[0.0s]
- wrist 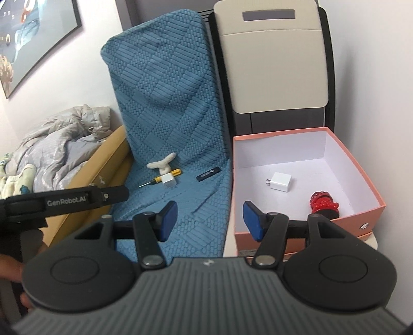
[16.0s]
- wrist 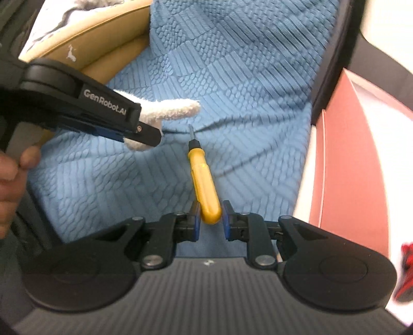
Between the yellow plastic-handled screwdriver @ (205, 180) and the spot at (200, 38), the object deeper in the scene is the spot at (200, 38).
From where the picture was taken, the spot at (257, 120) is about 29.7 cm away.
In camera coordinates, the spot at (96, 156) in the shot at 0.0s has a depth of 57.4 cm.
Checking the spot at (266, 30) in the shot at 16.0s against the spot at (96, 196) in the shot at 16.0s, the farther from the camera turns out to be the spot at (266, 30) in the shot at 16.0s.
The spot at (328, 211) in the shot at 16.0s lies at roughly 15.6 cm from the camera.
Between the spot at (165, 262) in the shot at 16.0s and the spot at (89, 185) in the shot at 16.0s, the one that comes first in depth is the spot at (165, 262) in the shot at 16.0s.
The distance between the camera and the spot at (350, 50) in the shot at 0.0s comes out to 44.2 cm.
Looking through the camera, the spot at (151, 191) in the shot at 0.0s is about 61.8 cm away.
